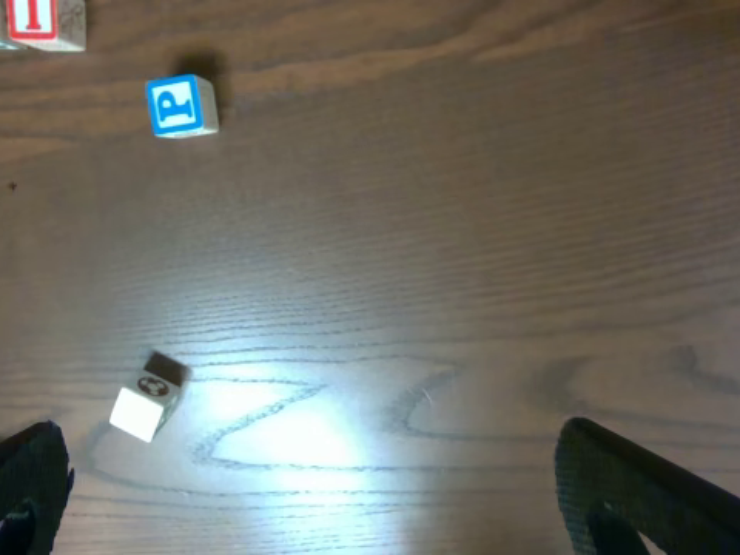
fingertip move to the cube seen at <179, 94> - Left by 7.0 cm, up by 4.7 cm, forward by 21.9 cm.
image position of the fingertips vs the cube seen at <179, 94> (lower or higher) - Lower.
